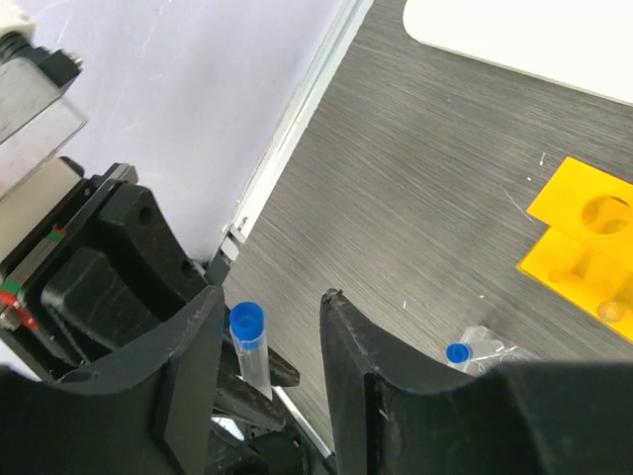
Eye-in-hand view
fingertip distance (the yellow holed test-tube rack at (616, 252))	201 mm
